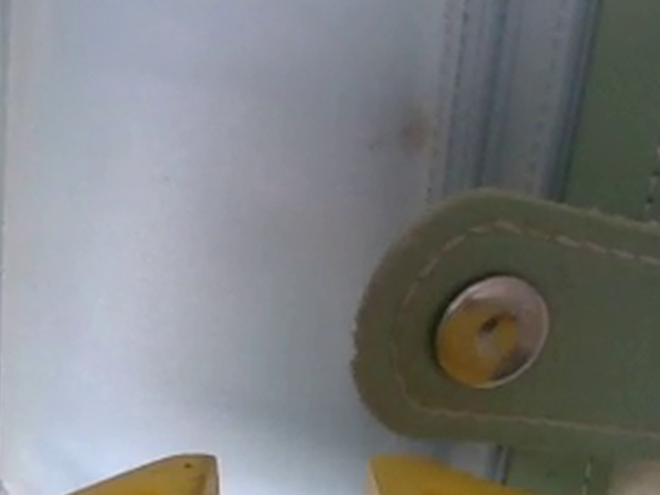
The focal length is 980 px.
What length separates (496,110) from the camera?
0.097 m

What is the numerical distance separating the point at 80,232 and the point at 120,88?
0.062 feet

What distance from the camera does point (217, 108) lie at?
10.4 centimetres

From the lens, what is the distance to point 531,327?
88 millimetres

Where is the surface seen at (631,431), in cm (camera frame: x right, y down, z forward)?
(2.7, 1.6, 9.2)

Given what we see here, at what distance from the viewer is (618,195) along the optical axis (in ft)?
0.328

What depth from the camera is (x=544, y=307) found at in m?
0.087

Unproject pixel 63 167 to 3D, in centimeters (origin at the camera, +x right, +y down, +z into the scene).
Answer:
(-3.1, -0.9, 11.4)

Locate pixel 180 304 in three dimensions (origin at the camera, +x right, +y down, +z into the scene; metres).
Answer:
(-0.017, 0.006, 0.113)

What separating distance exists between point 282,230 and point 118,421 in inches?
1.35

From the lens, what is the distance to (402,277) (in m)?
0.084

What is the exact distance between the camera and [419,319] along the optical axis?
0.087 metres

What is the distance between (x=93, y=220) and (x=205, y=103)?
0.021 metres

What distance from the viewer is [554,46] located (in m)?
0.095

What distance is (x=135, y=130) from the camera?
10.9 cm

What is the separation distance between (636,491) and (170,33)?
0.073 m

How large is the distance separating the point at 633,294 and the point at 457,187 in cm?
2.0

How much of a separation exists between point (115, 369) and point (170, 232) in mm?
20
